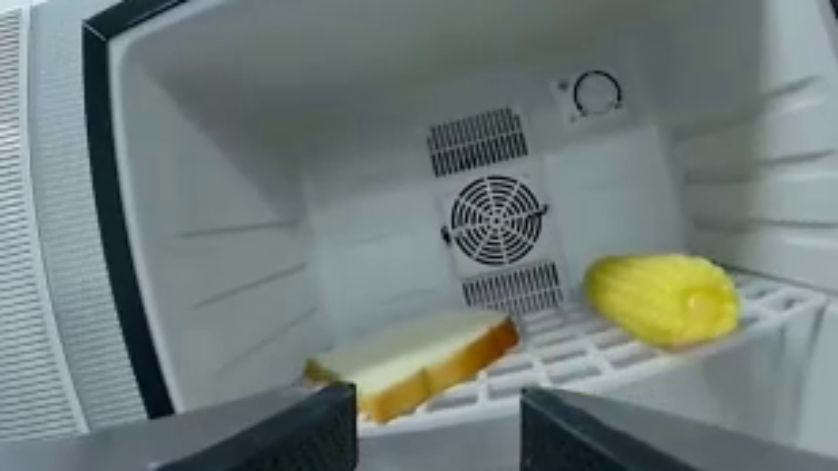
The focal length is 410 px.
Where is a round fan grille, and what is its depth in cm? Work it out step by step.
Position in the image: (496, 213)
Opposite edges: (464, 188), (528, 252)
Span in the image = √((528 − 464)² + (252 − 188)²) = 91 px
Physical span ≈ 8.1 cm
Distance from the camera = focal length × physical span ÷ span in the image = 410 × 8.1 ÷ 91 = 36.5 cm
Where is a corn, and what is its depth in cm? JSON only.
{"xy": [670, 300], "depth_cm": 17.9}
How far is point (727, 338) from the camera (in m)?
0.19
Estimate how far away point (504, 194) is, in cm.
36.3
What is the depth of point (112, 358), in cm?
92.5
